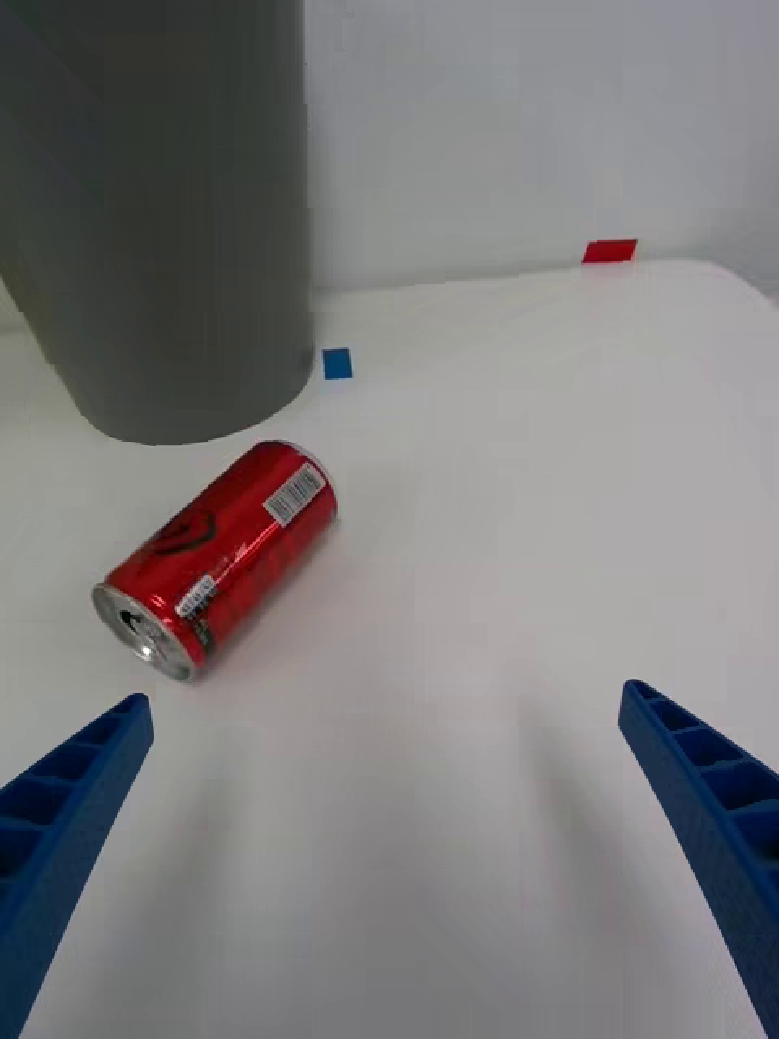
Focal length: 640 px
[request] What's the end-to-end length of the can?
a: 11.1 centimeters
b: 20.4 centimeters
[reply] a
[request] What's the actual width across the can?
a: 1.6 centimeters
b: 2.8 centimeters
c: 4.9 centimeters
d: 8.6 centimeters
[reply] c
[request] Let me check the distance from the can at pixel (219, 557) to the gray bin at pixel (164, 229).
a: 29.7 centimeters
b: 59.2 centimeters
c: 118.0 centimeters
d: 14.9 centimeters
[reply] d
